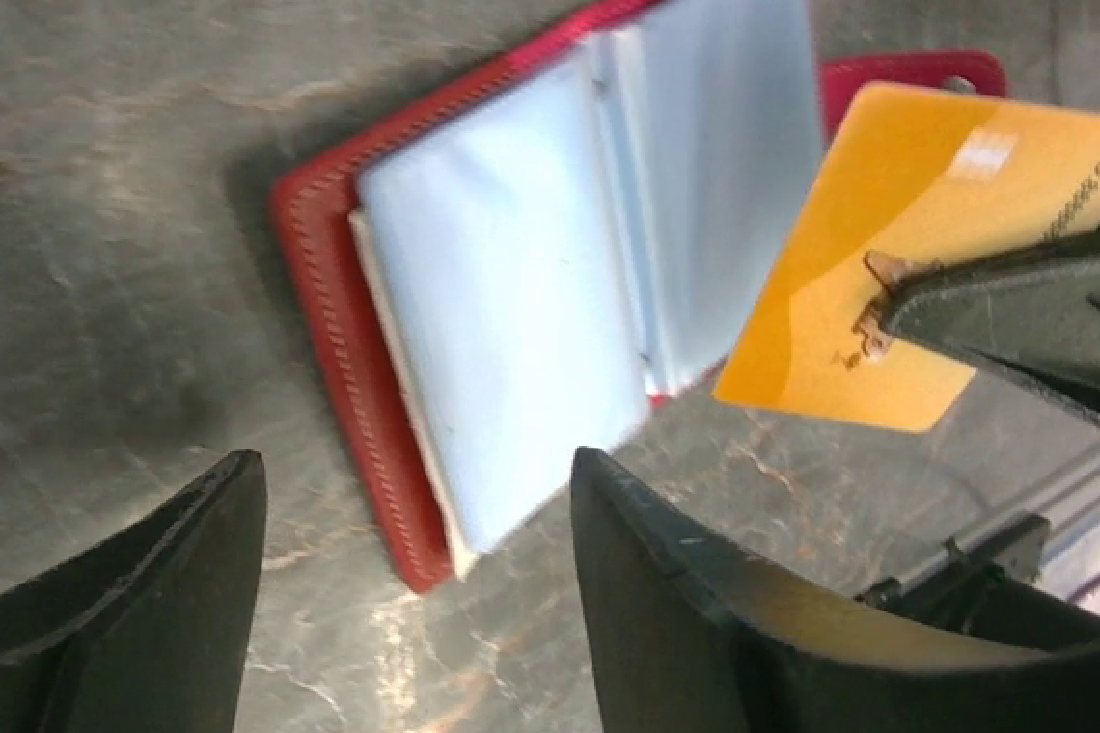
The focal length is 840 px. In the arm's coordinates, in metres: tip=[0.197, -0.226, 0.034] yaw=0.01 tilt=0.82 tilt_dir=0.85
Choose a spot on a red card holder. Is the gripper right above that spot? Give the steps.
Red card holder: at (330, 269)
Going straight down, the gripper lands at: (353, 434)
Offset right in the picture ≈ -0.007 m
Offset up in the picture ≈ 0.034 m
Picture right, in the arm's axes = (cos(yaw), sin(yaw)) = (cos(0.01), sin(0.01)) = (1.000, 0.010)
Picture up, in the arm's axes = (-sin(yaw), cos(yaw)) = (-0.010, 1.000)
Move = offset right · picture right + offset up · picture up = -0.007 · (1.000, 0.010) + 0.034 · (-0.010, 1.000) = (-0.007, 0.034) m
New position = tip + move = (0.197, -0.226) + (-0.007, 0.034) = (0.190, -0.192) m
Length of the move = √((-0.007)² + 0.034²) = 0.035 m
Lined up (within 0.02 m)? 0.035 ≥ 0.02, so no
